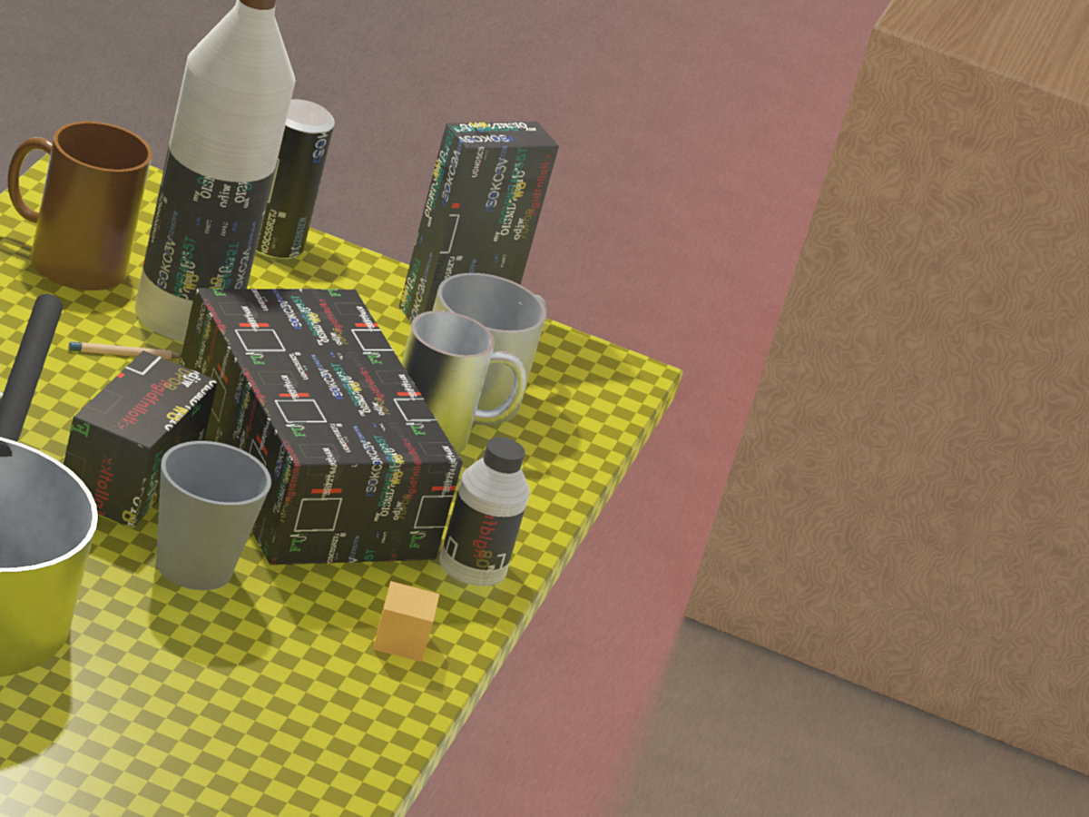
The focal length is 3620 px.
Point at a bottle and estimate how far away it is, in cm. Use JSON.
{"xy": [486, 516], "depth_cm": 274.7}
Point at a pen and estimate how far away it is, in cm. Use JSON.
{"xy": [120, 349], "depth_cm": 293.1}
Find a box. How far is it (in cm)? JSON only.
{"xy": [323, 424], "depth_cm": 274.5}
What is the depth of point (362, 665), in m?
2.66
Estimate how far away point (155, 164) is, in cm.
484.5
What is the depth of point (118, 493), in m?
2.72
